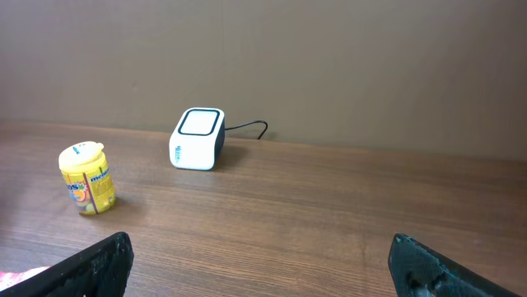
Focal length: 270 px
Query: I need to know whether the can is less than 50 cm from the hand's fingertips.
A) No
B) Yes
Result: B
